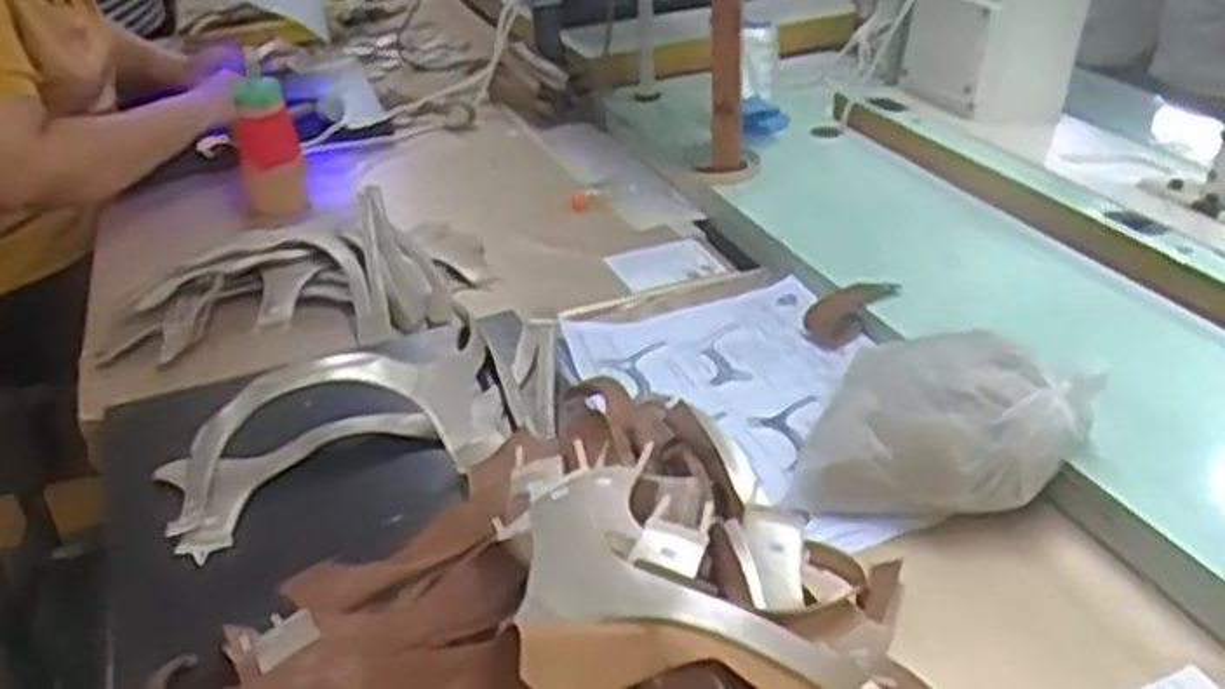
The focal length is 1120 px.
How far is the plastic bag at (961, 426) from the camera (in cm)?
66.1
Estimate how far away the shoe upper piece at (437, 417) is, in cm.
70.5
